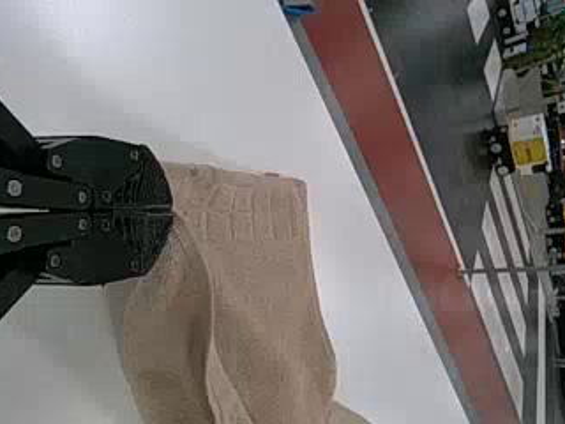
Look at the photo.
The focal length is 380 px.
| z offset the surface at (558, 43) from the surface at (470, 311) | 11.5ft |
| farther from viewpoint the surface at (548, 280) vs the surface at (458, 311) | the surface at (548, 280) |
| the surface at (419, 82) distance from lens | 11.0ft |
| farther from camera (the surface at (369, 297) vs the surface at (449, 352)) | the surface at (449, 352) |
